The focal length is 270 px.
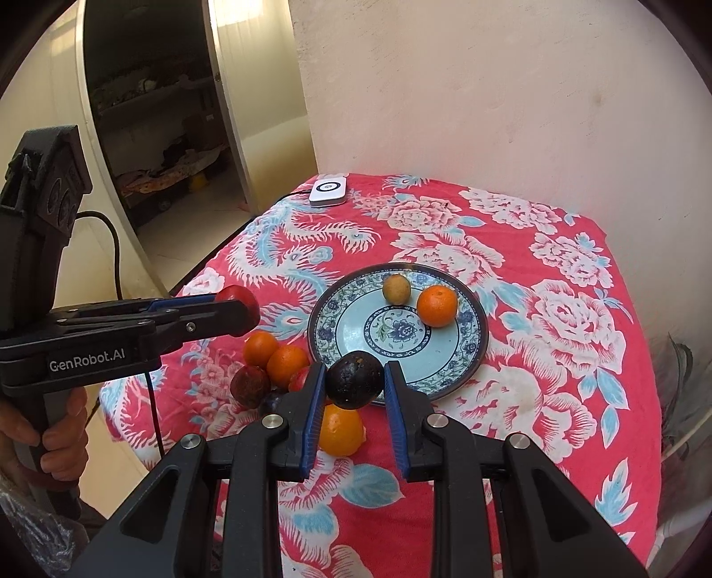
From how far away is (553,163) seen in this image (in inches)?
12.78

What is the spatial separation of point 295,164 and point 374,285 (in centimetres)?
174.1

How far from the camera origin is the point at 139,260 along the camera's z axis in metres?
0.901

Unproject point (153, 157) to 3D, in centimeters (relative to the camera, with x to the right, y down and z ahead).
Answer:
(-242.5, -168.6, 226.0)

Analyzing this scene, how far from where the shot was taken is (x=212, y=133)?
230.7cm

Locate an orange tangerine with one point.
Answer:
[437, 306]

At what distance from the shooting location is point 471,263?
286mm

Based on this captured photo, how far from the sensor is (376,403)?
0.180m

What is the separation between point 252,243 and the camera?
14.27 inches

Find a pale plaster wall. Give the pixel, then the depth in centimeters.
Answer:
(490, 89), 29.4 centimeters

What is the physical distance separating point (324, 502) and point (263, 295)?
0.214 metres

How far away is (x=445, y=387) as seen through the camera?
0.177 meters

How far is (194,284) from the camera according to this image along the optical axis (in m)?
0.319

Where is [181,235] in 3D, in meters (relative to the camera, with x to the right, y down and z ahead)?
(-1.303, -0.469, 1.696)

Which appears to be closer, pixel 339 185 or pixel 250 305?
pixel 250 305

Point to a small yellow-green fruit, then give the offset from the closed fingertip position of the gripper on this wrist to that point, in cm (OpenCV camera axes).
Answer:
(396, 289), offset (3.3, -4.5, 10.8)

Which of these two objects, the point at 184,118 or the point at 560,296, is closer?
the point at 560,296

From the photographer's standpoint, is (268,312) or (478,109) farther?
(478,109)

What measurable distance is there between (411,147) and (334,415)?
447 mm

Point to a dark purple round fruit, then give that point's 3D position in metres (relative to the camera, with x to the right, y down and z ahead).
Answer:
(355,380), at (-0.001, 0.034, 0.111)

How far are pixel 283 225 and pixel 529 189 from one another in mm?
414
